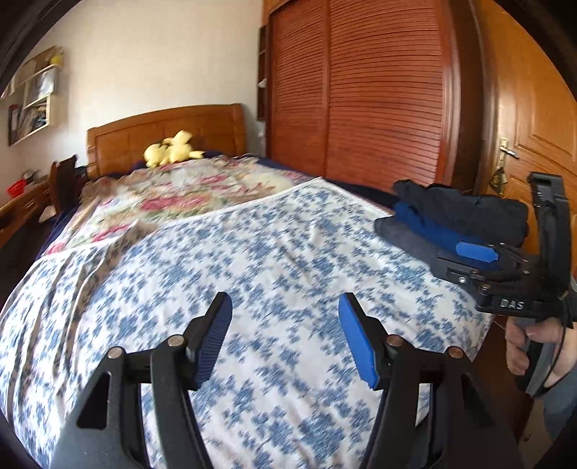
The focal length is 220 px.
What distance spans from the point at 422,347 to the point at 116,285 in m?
0.660

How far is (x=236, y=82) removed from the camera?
1666mm

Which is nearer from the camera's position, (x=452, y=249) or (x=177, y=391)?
(x=177, y=391)

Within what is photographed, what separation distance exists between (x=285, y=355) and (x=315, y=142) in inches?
47.73

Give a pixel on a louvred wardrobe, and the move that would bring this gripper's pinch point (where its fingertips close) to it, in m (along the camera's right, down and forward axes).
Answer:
(360,90), offset (0.345, -0.732, 0.692)

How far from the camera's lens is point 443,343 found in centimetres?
27.5

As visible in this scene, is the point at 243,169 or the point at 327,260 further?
the point at 243,169

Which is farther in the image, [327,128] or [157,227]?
[327,128]

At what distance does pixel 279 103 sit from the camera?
1468 millimetres

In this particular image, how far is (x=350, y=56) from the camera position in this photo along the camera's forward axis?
0.777 m

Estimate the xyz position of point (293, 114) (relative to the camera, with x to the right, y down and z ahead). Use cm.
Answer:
(4.5, -86.2, 136.0)

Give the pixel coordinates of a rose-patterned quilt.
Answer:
(188, 188)

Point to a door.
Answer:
[533, 126]

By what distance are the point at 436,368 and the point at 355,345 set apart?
4.2 cm

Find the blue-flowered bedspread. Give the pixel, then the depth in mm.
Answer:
(252,260), 537 mm

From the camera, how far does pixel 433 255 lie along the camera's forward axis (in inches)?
16.70

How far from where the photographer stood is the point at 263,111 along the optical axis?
1872mm

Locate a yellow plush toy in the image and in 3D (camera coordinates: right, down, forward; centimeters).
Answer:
(173, 152), at (-86.9, -67.1, 144.3)

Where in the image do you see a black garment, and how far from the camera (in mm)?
(465,209), 355 mm

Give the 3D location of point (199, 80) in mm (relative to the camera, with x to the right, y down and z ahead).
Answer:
(-776, -1421, 1492)

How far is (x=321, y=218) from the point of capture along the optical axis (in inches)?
28.53

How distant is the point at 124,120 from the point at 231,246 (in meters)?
1.713

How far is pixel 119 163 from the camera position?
1352mm
